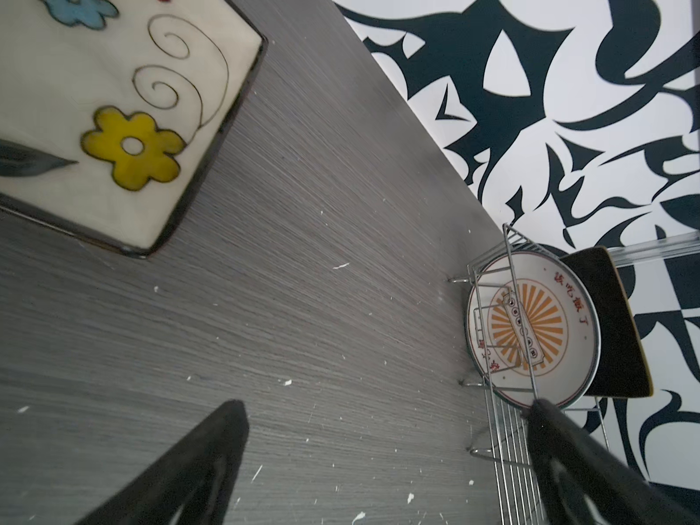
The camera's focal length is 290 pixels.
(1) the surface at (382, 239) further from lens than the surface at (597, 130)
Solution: Nope.
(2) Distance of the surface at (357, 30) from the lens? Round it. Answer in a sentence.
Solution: From the lens, the surface at (357, 30) is about 46 cm away.
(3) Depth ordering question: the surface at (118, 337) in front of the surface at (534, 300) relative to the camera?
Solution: Yep.
